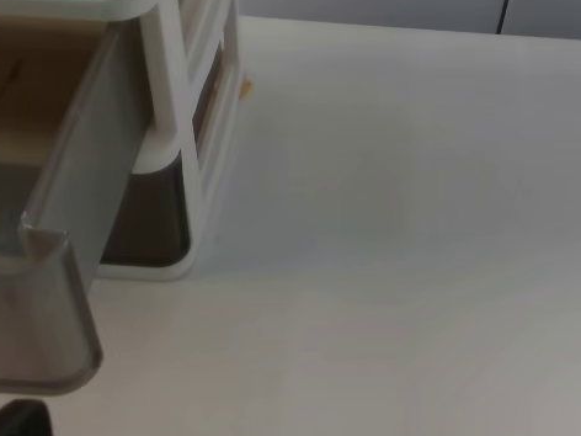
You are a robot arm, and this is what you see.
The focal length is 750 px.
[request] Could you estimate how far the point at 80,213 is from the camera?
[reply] 280 mm
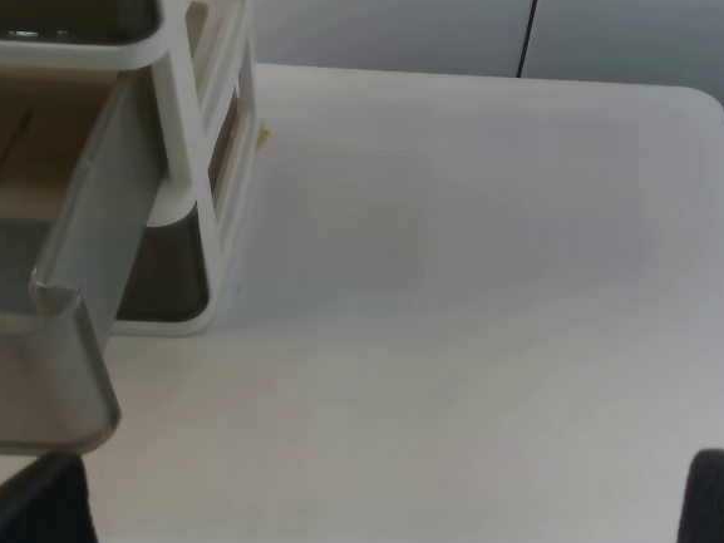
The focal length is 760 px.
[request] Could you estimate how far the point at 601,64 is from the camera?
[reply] 758 mm
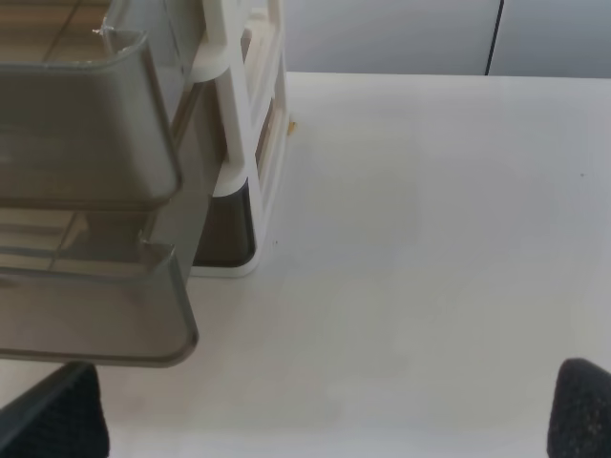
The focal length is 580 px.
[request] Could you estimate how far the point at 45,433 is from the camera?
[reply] 95 mm
